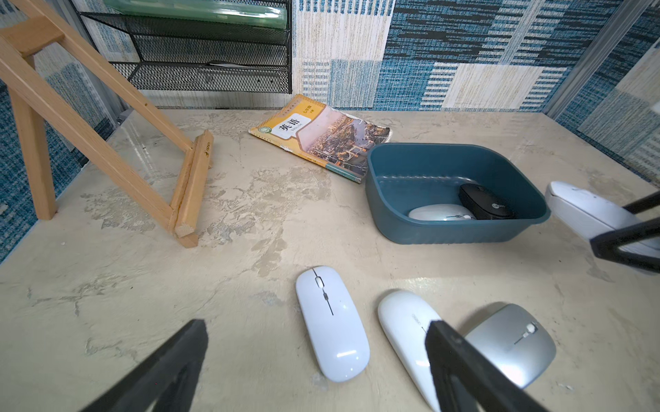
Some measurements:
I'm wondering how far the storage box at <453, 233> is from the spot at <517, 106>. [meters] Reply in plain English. Best guess: 0.605 metres.
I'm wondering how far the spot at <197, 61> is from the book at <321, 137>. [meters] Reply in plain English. Best guess: 0.323 metres.
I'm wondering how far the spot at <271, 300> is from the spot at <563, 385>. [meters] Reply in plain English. Best guess: 0.310 metres.
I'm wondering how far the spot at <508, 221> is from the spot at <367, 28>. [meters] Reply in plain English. Best guess: 0.457 metres.
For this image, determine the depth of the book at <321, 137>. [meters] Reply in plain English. 0.476 metres, roughly.
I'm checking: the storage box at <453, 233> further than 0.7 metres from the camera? No
